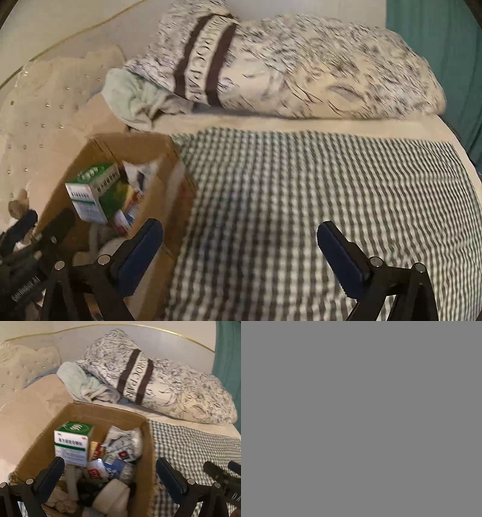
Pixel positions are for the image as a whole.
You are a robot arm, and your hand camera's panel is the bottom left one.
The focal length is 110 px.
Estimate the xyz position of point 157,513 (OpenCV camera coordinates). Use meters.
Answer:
(0.104, 0.240, 0.199)

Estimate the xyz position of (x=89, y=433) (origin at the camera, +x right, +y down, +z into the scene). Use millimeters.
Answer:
(-65, 29, 223)

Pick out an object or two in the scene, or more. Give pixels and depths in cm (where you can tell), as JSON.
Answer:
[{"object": "tape roll", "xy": [112, 497], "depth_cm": 15.3}, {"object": "beige pillow", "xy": [24, 418], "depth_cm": 28.7}, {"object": "open cardboard box", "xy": [148, 447], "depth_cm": 22.0}, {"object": "teal curtain", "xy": [237, 365]}, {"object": "rolled patterned duvet", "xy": [168, 389], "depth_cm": 48.4}]

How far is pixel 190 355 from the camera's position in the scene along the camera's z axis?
0.913 meters

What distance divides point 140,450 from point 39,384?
57.4 centimetres

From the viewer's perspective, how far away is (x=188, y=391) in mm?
508

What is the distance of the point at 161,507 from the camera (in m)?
0.214

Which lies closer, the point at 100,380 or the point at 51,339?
the point at 100,380

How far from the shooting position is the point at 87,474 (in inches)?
9.55

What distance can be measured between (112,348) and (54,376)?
393 millimetres

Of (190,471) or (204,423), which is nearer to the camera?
(190,471)

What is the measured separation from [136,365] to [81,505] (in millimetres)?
558

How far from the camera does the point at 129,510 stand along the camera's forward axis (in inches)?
6.79

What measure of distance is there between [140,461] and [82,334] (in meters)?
1.439

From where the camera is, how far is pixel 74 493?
0.623ft

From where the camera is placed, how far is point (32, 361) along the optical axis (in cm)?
77.5

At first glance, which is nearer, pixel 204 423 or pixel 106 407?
pixel 106 407

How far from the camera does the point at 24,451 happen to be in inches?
8.82
